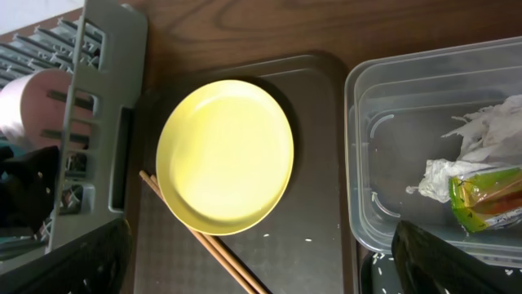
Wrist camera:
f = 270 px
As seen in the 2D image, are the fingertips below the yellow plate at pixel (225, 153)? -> Yes.
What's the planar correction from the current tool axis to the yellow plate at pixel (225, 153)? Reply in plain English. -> You'd move 0.043 meters to the left and 0.076 meters down.
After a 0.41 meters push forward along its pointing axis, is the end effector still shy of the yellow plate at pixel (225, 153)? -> No.
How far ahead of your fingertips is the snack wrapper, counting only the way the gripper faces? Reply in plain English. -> Approximately 0.106 meters.
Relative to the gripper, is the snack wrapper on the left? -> No.
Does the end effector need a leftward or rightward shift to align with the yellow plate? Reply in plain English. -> Left, as far as I can tell.
